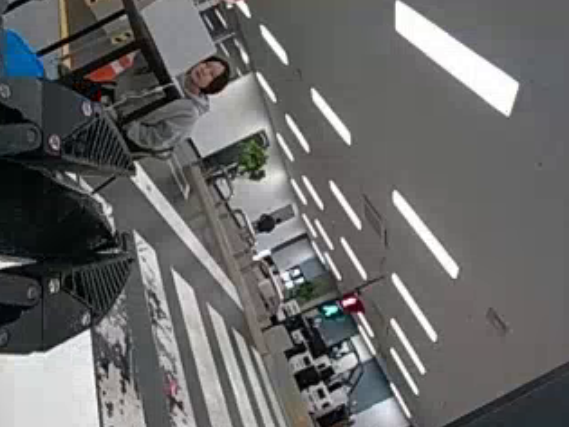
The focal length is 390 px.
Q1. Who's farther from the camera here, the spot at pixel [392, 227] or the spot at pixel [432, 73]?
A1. the spot at pixel [392, 227]

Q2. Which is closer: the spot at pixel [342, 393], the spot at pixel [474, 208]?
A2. the spot at pixel [474, 208]

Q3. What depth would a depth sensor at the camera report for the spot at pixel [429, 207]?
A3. about 4.33 m

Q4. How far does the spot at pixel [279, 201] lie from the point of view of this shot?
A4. about 9.95 m

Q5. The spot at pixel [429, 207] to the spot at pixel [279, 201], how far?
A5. about 5.88 m

